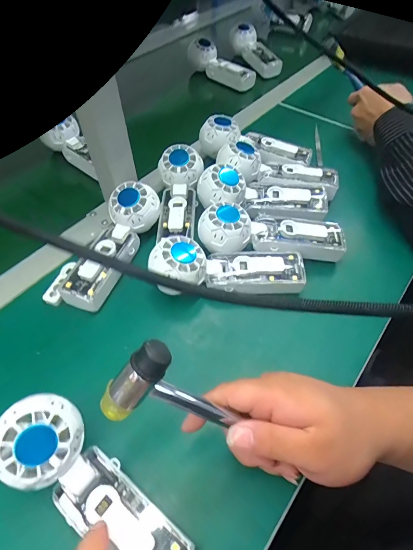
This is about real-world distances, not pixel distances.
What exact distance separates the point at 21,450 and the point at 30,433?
0.039 ft

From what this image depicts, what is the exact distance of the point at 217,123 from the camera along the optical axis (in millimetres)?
507

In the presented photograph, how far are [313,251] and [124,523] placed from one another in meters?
0.320

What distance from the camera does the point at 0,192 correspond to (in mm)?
594

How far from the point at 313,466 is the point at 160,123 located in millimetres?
806

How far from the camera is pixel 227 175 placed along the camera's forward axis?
1.394 feet

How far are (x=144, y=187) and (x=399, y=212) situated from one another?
0.315m

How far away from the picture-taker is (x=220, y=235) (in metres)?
0.376

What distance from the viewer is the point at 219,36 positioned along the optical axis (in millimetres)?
815

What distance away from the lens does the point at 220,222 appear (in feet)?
1.237

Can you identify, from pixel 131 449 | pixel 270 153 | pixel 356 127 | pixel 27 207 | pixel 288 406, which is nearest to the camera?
pixel 288 406

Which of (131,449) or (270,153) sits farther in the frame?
(270,153)

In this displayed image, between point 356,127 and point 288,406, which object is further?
point 356,127

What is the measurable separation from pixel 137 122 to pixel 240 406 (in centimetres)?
78.8

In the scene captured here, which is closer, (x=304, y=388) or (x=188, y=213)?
(x=304, y=388)

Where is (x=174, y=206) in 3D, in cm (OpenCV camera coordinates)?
(-4.2, -9.0, 43.5)

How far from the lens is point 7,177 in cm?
59.4

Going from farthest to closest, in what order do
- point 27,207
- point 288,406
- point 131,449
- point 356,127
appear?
point 27,207 → point 356,127 → point 131,449 → point 288,406

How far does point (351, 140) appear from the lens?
0.559 m

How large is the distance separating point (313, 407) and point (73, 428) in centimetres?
18.0

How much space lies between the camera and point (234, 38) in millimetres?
769

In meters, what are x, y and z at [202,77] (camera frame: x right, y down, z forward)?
(-0.009, -0.435, 0.736)

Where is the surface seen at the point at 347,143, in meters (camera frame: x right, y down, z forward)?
(0.238, -0.222, 0.565)
